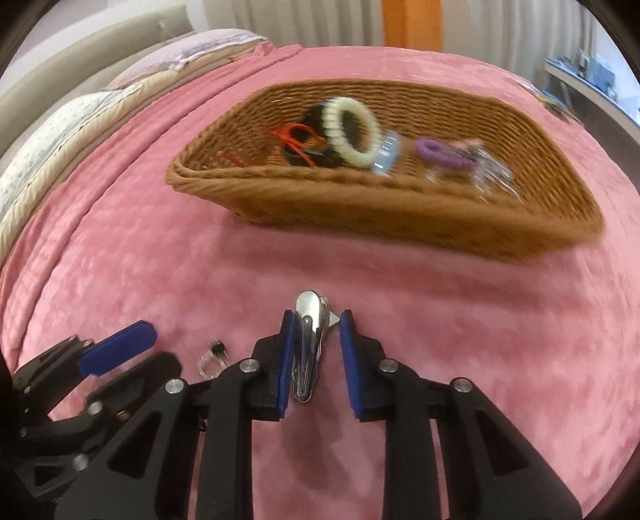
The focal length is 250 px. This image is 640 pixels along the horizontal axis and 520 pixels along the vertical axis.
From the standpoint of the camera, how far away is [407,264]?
0.143m

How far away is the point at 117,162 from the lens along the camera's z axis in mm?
325

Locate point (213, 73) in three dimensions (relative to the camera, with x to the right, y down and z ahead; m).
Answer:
(-0.382, -0.677, 0.647)

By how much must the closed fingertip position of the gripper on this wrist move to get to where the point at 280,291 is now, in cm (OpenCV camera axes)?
(-2.4, -1.8, 1.5)

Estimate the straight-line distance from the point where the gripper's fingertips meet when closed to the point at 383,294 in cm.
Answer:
3.9

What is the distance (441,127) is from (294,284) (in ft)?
0.683

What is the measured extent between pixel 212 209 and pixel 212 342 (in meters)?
0.120

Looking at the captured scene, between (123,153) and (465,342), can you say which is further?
(123,153)

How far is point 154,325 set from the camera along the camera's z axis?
0.140 meters

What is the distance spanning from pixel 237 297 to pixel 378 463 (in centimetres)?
12.2

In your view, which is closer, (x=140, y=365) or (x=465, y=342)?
(x=140, y=365)

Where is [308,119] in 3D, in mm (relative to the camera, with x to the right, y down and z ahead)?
(-9, -118, 183)

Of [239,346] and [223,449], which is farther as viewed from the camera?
[239,346]

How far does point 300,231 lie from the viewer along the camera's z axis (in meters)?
0.169

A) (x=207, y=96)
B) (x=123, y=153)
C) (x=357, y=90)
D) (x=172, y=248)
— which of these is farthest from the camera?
(x=207, y=96)

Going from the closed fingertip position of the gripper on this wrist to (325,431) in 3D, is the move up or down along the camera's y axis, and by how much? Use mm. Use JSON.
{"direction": "down", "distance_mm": 45}

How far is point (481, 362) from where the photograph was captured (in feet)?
0.333

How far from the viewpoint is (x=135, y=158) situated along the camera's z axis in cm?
33.8

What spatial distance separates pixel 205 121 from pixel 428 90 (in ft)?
1.211

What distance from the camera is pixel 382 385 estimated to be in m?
0.073

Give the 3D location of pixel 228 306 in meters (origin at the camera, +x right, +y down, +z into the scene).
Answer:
(-0.055, 0.029, 0.142)

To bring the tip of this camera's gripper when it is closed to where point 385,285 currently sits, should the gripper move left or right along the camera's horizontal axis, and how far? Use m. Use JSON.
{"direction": "right", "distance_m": 0.037}

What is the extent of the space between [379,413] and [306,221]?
0.121m

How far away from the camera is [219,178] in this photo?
118 mm

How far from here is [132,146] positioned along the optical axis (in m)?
0.360

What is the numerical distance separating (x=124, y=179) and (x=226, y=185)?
338mm

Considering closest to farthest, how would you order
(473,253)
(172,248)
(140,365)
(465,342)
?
(140,365)
(465,342)
(473,253)
(172,248)
